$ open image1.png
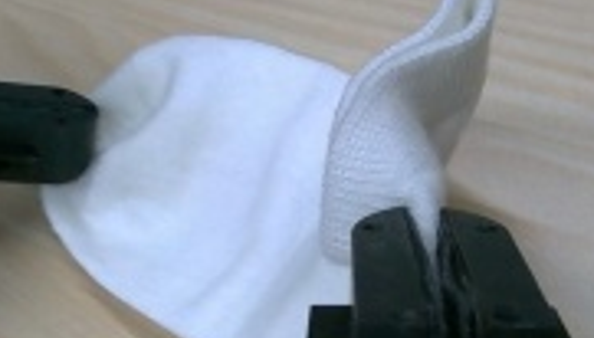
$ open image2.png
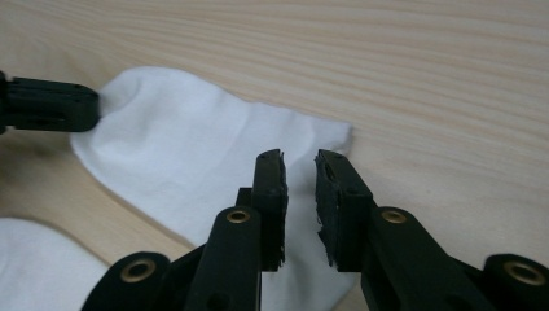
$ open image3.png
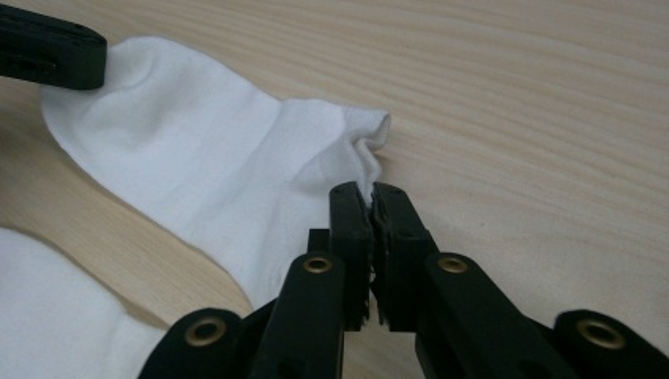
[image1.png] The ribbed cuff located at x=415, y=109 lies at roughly 0.129 m from the camera.
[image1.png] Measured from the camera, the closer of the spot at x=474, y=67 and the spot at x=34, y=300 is the spot at x=474, y=67.
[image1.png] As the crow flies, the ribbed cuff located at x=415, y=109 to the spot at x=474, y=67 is 0.013 m.
